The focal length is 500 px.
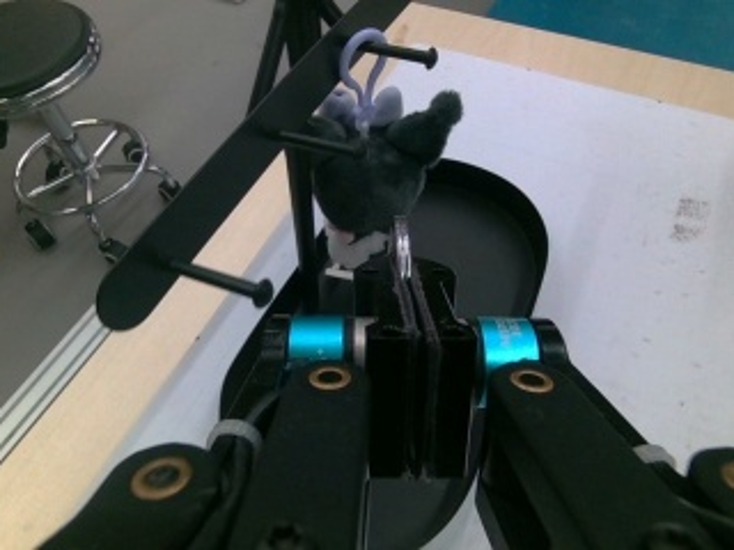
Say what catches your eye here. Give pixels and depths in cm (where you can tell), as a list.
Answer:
- black stool (5,51): 86.1 cm
- black oval tray (524,230): 38.9 cm
- small metal ring (397,244)
- black bar (212,218): 17.4 cm

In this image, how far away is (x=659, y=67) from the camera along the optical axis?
0.54m

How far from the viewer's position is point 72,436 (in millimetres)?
323

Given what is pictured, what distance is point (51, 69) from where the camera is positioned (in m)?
0.83

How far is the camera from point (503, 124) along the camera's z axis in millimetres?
461

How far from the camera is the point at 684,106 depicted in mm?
502

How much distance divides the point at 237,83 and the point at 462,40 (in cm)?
113.0

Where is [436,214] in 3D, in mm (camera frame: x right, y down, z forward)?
(56, -49, 402)

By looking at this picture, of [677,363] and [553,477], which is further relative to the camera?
[677,363]

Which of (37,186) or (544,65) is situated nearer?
(544,65)

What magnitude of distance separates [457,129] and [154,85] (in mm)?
1375

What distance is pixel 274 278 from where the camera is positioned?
373 millimetres

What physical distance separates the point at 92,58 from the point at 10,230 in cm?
58.4

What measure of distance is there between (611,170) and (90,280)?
111.1 centimetres

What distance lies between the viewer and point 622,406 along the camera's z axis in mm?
315

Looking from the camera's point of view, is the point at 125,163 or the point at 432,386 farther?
the point at 125,163

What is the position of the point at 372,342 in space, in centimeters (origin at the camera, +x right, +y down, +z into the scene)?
(0.1, 1.1, 8.0)

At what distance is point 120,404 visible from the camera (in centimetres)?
33.4
